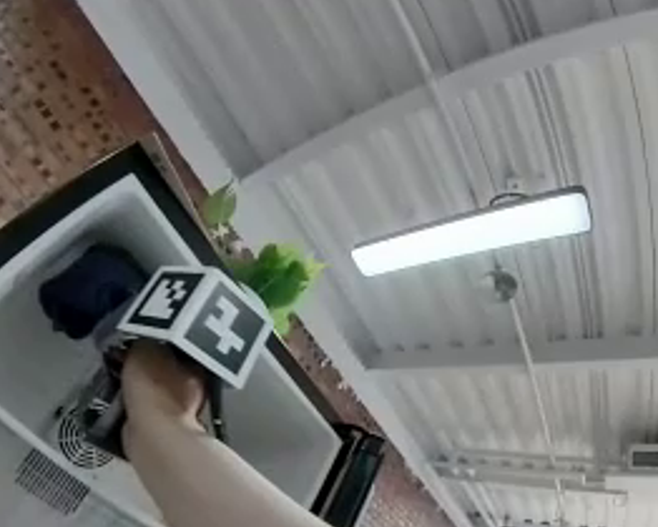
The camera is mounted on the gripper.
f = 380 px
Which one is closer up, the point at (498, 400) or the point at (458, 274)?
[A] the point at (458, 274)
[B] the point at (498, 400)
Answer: A
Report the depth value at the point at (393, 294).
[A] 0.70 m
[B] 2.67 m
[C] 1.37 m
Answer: B
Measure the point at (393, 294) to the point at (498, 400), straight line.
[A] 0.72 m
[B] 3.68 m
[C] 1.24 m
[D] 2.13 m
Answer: C
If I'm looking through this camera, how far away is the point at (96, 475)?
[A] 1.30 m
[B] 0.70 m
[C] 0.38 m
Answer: C
